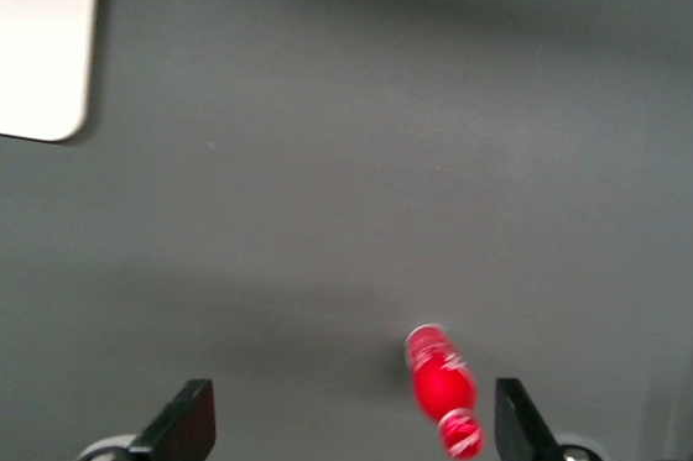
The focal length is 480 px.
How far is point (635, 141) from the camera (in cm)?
50.2
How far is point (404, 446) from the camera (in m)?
0.52
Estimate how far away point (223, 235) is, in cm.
48.9
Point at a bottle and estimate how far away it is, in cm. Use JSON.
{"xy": [443, 382], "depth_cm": 38.5}
